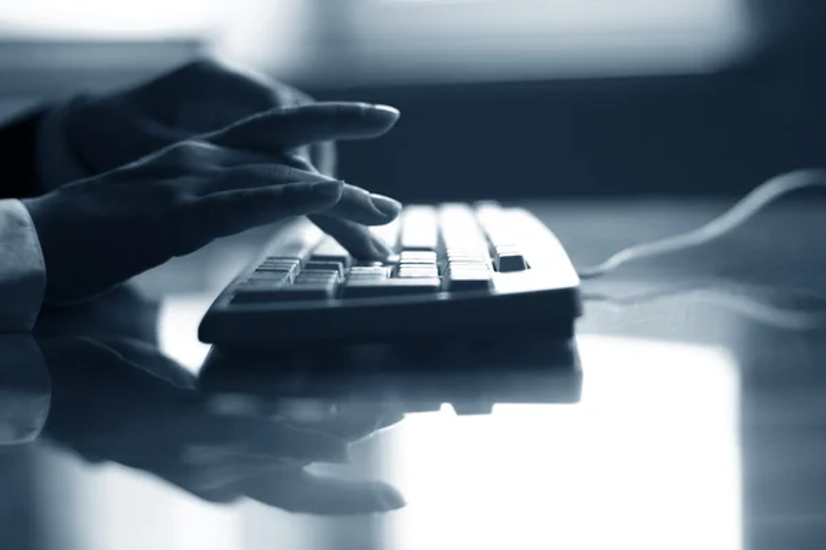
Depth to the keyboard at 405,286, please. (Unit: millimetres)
697 millimetres
